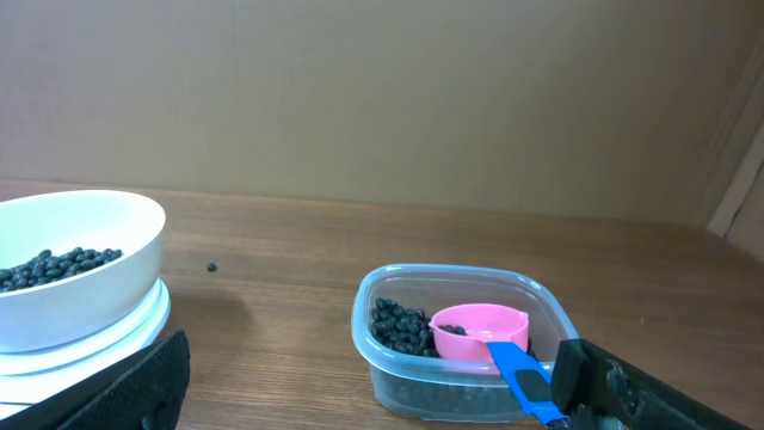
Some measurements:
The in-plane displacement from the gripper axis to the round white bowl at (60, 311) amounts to 8.2 in left and 3.6 in down.
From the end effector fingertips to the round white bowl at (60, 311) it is 10.3 in.
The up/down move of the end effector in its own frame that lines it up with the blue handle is 4.2 in down.
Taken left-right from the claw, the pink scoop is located 3.8 in right.
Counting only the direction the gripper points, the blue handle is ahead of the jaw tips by 4.0 in.
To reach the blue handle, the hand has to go right.
